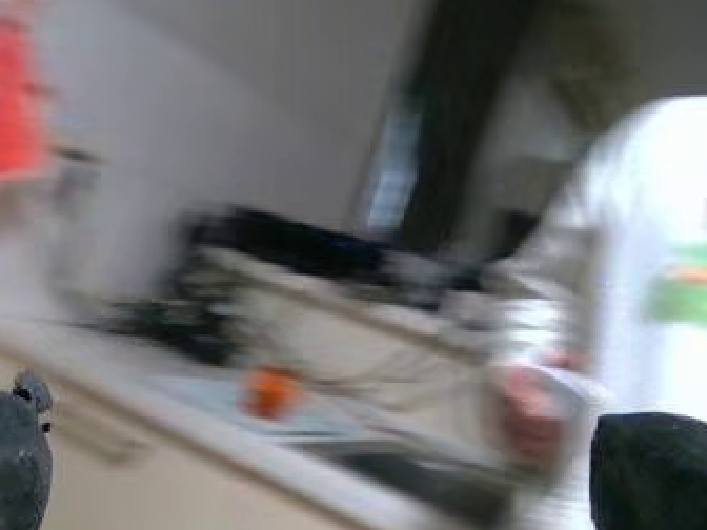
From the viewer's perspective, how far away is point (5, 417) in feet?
0.275

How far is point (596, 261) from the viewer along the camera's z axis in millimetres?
857

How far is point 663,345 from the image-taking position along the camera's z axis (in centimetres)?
79.0

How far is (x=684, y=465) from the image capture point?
8.3 centimetres

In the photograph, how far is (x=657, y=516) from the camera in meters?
0.088

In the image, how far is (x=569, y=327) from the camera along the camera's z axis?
0.869 metres

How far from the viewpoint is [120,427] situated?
1172 mm

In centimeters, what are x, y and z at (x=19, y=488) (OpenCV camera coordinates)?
(-3.4, 2.3, 8.3)

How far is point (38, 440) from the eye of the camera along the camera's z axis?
0.297 feet

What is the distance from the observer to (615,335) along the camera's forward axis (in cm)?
81.8
